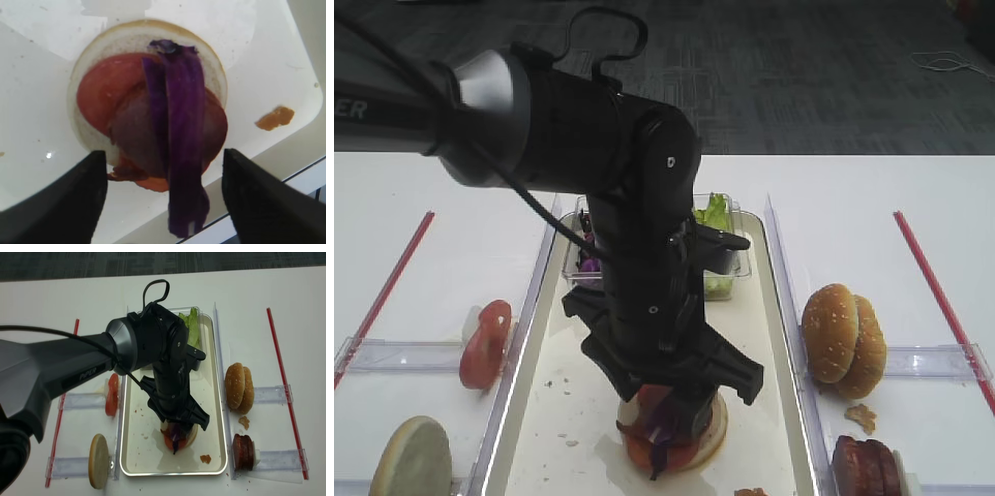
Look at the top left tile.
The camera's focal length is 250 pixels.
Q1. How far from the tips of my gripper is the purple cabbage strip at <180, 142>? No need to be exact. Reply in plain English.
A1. The Euclidean distance from the gripper fingertips to the purple cabbage strip at <180, 142> is 2 cm.

